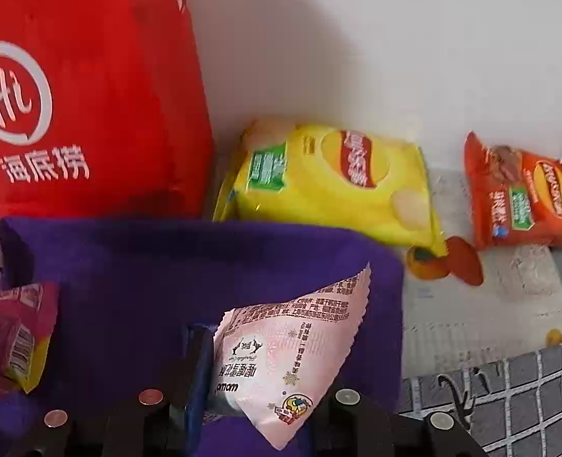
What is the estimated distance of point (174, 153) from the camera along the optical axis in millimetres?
186

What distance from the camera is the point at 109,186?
0.653 ft

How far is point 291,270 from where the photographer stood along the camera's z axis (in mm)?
217

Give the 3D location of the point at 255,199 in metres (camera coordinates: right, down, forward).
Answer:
(-0.018, -0.021, 0.229)

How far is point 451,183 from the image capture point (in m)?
0.316

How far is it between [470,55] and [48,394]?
0.447 metres

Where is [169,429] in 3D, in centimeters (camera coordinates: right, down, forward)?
(-2.7, 5.0, 6.3)

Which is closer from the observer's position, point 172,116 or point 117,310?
point 172,116

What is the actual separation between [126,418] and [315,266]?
166 mm

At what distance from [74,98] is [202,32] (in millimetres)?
126

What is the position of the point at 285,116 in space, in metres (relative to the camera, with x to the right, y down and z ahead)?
(0.005, -0.106, 0.287)

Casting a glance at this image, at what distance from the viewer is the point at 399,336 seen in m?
0.181

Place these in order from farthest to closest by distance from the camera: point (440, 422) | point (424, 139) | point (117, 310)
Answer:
1. point (424, 139)
2. point (117, 310)
3. point (440, 422)

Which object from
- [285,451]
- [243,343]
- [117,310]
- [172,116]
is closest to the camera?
[243,343]

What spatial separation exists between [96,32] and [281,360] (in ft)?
0.543

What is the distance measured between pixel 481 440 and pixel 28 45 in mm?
378

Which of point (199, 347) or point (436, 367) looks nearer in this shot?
point (199, 347)

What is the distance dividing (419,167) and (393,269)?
11.0 centimetres

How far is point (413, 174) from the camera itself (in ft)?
0.846

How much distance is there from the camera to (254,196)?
0.751 ft

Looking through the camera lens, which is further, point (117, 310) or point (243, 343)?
point (117, 310)

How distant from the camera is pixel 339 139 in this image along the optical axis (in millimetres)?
262

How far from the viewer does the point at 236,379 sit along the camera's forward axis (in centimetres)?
8.1
